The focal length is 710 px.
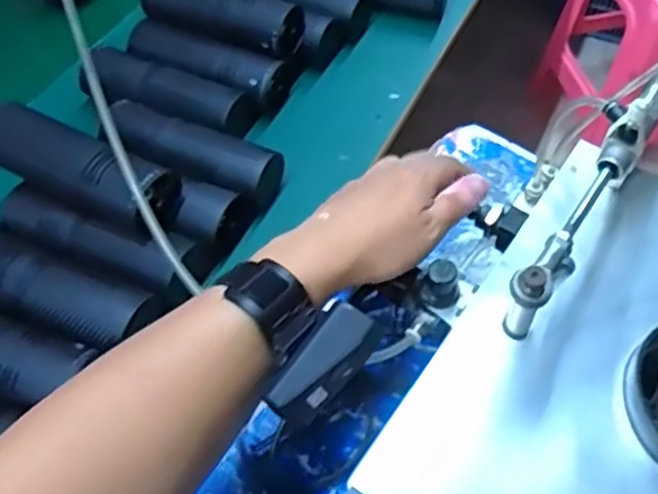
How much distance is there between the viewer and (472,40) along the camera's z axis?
1993 millimetres

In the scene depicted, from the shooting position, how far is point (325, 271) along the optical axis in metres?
0.437

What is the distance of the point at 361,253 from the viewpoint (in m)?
0.443

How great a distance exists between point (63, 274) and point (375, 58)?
408 millimetres

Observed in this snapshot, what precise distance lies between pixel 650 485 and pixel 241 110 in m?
0.481

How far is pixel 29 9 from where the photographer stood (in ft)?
2.767

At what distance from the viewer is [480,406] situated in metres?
0.414

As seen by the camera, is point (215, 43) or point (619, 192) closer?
point (619, 192)

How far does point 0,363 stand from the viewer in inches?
21.28

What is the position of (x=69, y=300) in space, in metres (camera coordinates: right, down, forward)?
(-0.197, 0.037, 0.589)

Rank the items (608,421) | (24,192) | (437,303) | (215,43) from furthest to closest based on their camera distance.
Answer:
(215,43) → (24,192) → (437,303) → (608,421)

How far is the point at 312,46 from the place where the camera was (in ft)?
2.480

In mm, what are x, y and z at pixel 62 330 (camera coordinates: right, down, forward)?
(-193, 58, 566)

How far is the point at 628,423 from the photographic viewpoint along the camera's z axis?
39.7cm

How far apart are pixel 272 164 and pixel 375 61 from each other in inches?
9.32

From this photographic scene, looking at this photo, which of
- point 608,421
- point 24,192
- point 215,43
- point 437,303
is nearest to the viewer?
point 608,421

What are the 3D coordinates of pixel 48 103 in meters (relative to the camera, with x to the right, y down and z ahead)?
(-0.283, -0.151, 0.761)

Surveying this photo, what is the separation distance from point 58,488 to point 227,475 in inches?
8.71

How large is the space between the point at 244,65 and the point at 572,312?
42.1 centimetres

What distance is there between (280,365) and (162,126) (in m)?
0.321

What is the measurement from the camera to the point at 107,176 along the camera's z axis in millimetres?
573

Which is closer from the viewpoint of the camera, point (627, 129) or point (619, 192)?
point (627, 129)
